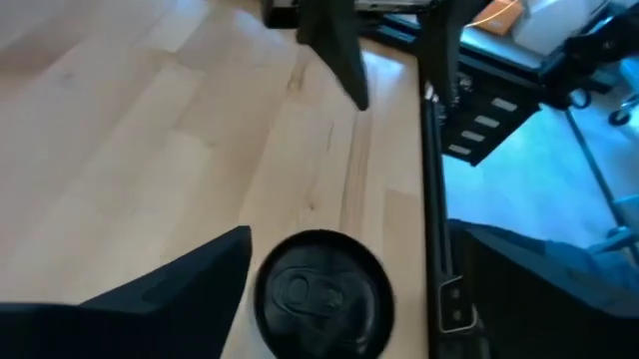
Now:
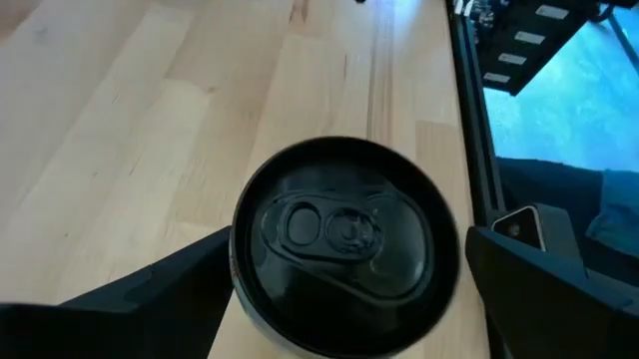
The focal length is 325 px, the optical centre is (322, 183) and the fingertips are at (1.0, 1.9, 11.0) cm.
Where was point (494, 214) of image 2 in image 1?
[443, 277]
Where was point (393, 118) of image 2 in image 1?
[366, 184]
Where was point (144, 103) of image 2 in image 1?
[151, 151]
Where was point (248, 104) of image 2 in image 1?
[243, 160]
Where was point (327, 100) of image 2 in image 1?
[312, 164]
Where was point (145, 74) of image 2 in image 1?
[154, 124]
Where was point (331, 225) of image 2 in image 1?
[315, 291]
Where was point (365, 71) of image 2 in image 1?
[347, 139]
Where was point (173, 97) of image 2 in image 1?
[177, 148]
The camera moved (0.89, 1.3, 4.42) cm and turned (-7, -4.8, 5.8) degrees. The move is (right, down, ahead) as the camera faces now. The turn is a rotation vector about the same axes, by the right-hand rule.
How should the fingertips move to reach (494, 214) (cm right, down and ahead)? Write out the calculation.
Match in image 1: (443, 277)
Lens distortion: small, but the point shifts too little to triangulate reliably
Estimated depth ≈ 26.2 cm
Right of the camera ≈ 14.0 cm
Down from the camera ≈ 2.6 cm
From the fingertips = (right, down, depth) - fingertips = (14.0, 2.6, 26.2) - (1.0, 1.9, 11.0) = (13.0, 0.7, 15.2) cm
Would closing now pinch that exact spot? no
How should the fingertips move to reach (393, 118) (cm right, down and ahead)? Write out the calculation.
Match in image 1: (366, 184)
Lens distortion: small
Without the rotation = (366, 184) rotated by (7, 4.8, -5.8) degrees = (392, 138)
Disparity in y = 138 - 118 = 20 px
Pixels from centre = 138 - 183 = -45 px
Depth = (focal length · move down - pixels from centre · move ahead) / disparity = (325 · 1.3 - (-45) · 4.42) / 20 = (422.5 - (-198.9)) / 20 = 621.4 / 20 = 31.1 cm
Right of the camera = (x - centre x) · depth / focal length = (393 - 322) · 31.1 / 325 = 6.8 cm
Down from the camera = (y - centre y) · depth / focal length = (118 - 183) · 31.1 / 325 = -6.2 cm
From the fingertips = (right, down, depth) - fingertips = (6.8, -6.2, 31.1) - (1.0, 1.9, 11.0) = (5.8, -8.1, 20.1) cm
Would closing now pinch that exact spot? no
